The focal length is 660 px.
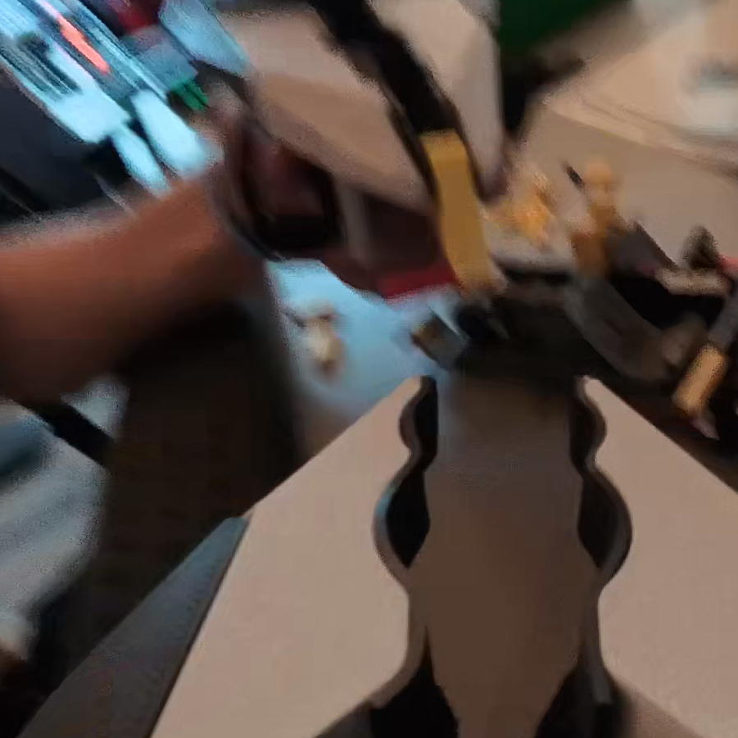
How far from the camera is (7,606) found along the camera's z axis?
0.44 metres

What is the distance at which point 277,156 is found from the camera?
0.23 meters

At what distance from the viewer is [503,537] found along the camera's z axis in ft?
0.72

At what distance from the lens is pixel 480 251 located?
146 mm

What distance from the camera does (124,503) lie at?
12.51 inches

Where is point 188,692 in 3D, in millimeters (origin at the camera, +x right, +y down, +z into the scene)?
(-18, 35, 72)

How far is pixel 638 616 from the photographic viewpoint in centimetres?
7.0

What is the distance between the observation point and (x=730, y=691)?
0.06 m

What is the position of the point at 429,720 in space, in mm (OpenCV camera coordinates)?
(19, 105, 185)

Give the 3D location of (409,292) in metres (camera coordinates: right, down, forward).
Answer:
(0.020, -0.029, 0.272)

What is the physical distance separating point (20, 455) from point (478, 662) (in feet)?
1.43

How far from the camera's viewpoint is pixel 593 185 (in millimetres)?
364

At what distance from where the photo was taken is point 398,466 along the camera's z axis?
0.10m
